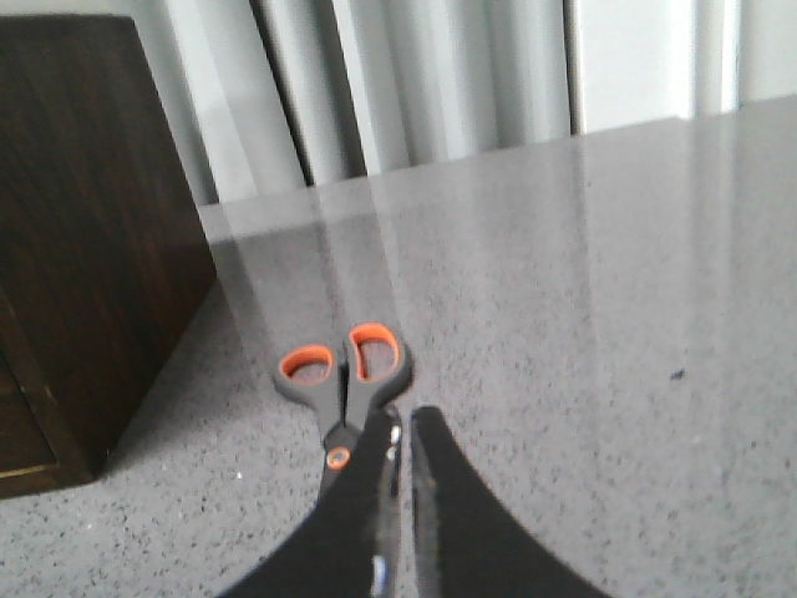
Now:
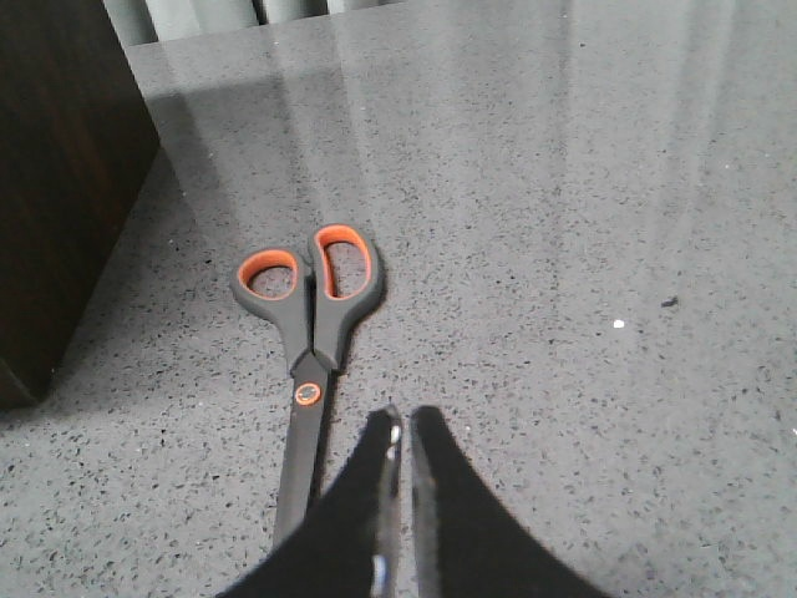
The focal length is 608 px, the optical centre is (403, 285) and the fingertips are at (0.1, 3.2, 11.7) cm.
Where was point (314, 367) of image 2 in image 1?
[345, 436]
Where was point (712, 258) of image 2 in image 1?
[717, 339]
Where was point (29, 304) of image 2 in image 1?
[96, 388]
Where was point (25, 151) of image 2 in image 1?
[109, 261]
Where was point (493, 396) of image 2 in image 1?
[513, 458]
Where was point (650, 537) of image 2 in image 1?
[668, 573]
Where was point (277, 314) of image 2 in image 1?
[312, 395]
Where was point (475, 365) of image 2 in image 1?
[495, 433]
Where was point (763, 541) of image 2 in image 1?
[780, 573]
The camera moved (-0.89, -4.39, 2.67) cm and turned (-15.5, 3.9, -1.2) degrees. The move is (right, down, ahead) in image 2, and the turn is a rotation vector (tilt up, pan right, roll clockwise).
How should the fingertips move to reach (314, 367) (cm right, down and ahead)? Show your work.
Same point in image 1: (345, 436)
Lens distortion: small
Corrected for the turn = (345, 436) rotated by (15.5, -3.9, 1.2) degrees = (304, 267)
Shift in y = 267 - 367 = -100 px
Pixels from centre = 267 - 285 = -18 px
Depth = (focal length * move down - pixels from centre * move ahead) / shift = (608 * (-4.39) - (-18) * 2.67) / (-100) = (-2669.12 - (-48.06)) / (-100) = -2621.06 / (-100) = 26.2 cm
Right of the camera = (x - centre x) * depth / focal length = (314 - 403) * 26.2 / 608 = -3.8 cm
Down from the camera = (y - centre y) * depth / focal length = (367 - 285) * 26.2 / 608 = 3.5 cm
Offset = (right, down, depth) - fingertips = (-3.8, 3.5, 26.2) - (0.1, 3.2, 11.7) = (-3.9, 0.3, 14.5) cm
Between the fingers? no
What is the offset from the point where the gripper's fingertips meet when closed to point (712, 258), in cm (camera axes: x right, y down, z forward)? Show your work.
Same point in image 1: (717, 339)
Lens distortion: small
Corrected for the turn = (717, 339) rotated by (15.5, -3.9, 1.2) degrees = (670, 180)
Shift in y = 180 - 258 = -78 px
Pixels from centre = 180 - 285 = -105 px
Depth = (focal length * move down - pixels from centre * move ahead) / shift = (608 * (-4.39) - (-105) * 2.67) / (-78) = (-2669.12 - (-280.35)) / (-78) = -2388.77 / (-78) = 30.6 cm
Right of the camera ≈ 15.4 cm
Down from the camera ≈ -1.4 cm
Offset = (right, down, depth) - fingertips = (15.4, -1.4, 30.6) - (0.1, 3.2, 11.7) = (15.3, -4.6, 18.9) cm
Between the fingers? no
